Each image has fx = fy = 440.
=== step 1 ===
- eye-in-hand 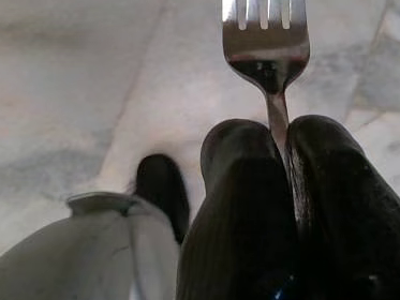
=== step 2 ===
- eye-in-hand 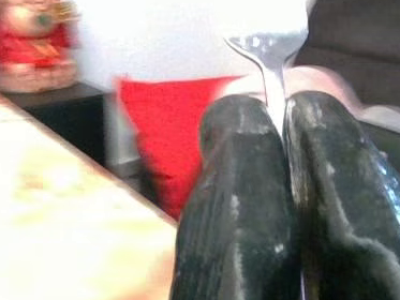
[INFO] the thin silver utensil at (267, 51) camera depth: 114 mm.
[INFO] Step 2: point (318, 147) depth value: 70 mm.
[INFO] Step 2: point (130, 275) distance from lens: 296 mm.
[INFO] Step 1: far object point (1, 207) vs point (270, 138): Point (1, 207).
